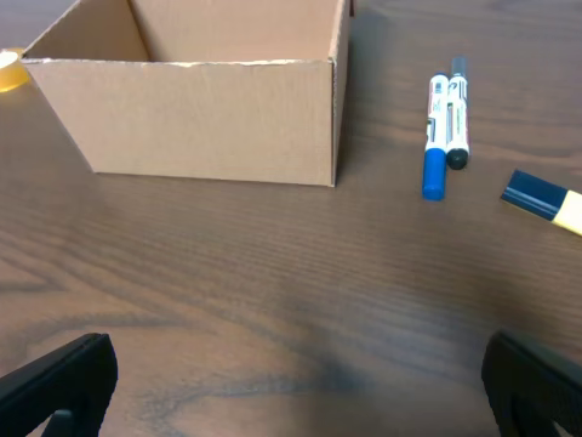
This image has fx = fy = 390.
1. The surface at (386,32) closer than the surface at (444,162)? Format: JSON
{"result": false}
2. How far into the scene is the surface at (532,69), counting from the camera (centimetres)? Format: JSON
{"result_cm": 35.5}
3. Is the distance from the camera to the surface at (464,26) smaller than the distance from the camera to the surface at (432,276)? Format: JSON
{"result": false}
4. If I'm looking through this camera, how far away is the surface at (239,346) (centimetres)? Format: JSON
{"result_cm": 21.6}
5. So is the surface at (366,236) further from the camera than 10 cm, would you say? Format: JSON
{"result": true}
